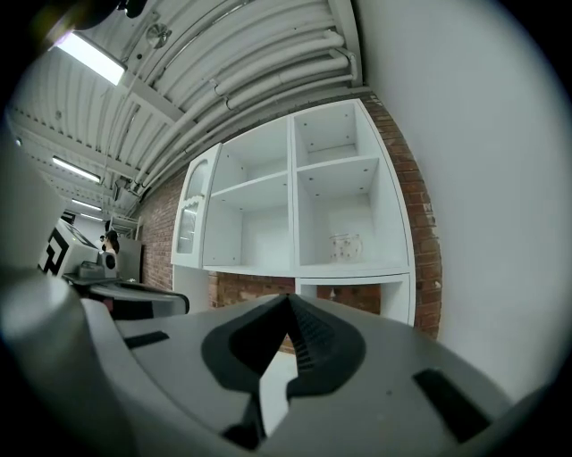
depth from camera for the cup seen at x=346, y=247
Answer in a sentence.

I'd say 53.3 cm.

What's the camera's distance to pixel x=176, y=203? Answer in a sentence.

It's roughly 137.0 cm from the lens.

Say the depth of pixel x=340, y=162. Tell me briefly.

Looks like 36.5 cm.

